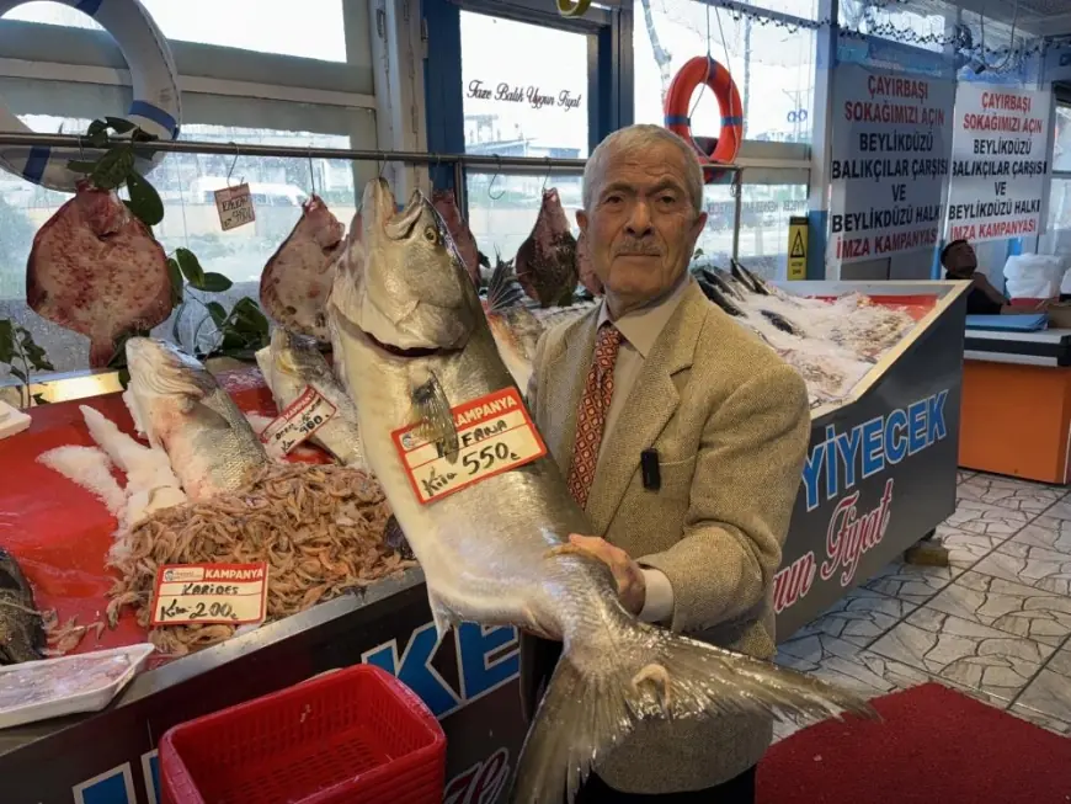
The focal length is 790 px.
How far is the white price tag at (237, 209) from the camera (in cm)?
269.7
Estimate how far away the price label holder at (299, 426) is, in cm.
247.3
